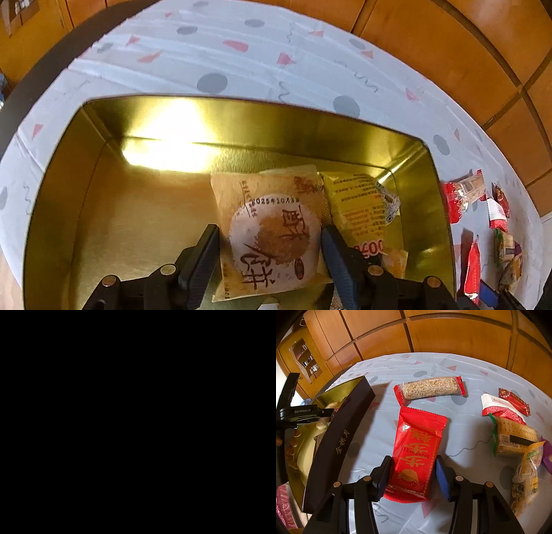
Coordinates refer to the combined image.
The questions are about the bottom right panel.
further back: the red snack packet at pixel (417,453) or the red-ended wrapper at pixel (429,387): The red-ended wrapper.
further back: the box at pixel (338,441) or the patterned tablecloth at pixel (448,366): The patterned tablecloth.
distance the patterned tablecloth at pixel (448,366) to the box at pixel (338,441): 27.7cm.
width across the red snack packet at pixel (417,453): 4.4cm.
